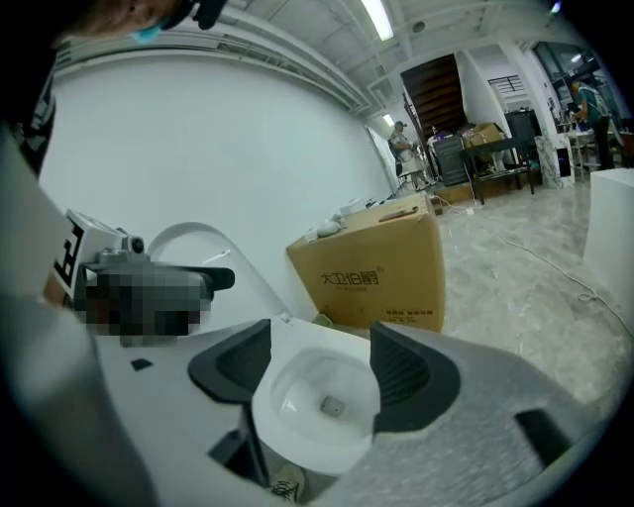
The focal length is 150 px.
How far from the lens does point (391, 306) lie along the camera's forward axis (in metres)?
0.670

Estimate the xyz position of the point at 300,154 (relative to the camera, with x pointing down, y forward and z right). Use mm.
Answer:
(-867, 1257, -165)

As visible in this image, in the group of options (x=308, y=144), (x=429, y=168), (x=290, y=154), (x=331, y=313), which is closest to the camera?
(x=331, y=313)

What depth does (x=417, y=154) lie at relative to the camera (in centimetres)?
279.2

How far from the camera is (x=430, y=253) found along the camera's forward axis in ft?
1.544

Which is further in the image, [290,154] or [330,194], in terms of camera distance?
[330,194]

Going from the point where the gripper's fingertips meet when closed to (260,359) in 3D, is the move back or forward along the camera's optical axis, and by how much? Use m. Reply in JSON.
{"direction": "back", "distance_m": 0.036}

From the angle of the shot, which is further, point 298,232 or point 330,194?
point 330,194

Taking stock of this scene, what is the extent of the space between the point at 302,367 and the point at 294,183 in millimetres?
1177

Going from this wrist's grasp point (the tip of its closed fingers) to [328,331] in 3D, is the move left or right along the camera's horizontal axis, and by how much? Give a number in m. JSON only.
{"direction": "right", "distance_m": 0.038}

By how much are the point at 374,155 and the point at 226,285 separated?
4.283 meters

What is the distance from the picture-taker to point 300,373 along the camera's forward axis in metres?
0.407

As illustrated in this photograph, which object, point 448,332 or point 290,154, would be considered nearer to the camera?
point 448,332

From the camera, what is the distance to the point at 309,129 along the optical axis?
1439 millimetres

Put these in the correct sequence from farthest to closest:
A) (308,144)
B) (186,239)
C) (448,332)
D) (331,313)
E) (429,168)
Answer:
1. (429,168)
2. (308,144)
3. (331,313)
4. (448,332)
5. (186,239)

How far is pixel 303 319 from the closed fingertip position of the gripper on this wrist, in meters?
0.997

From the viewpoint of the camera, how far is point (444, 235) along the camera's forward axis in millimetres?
1444

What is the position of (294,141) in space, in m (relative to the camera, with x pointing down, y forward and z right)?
(-1.008, 1.226, -0.223)

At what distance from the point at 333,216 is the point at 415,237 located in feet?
1.906

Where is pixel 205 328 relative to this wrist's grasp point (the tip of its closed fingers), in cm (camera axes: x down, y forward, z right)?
(21.7, 29.0, -37.2)

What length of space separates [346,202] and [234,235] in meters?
1.342

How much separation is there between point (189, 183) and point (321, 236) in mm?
764

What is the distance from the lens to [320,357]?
1.376 ft

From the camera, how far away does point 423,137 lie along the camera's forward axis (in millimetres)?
3097

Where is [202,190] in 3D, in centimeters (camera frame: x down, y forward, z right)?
(-30.0, 63.8, -60.3)

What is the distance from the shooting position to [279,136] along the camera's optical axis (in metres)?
1.093

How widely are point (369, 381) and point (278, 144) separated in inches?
61.00
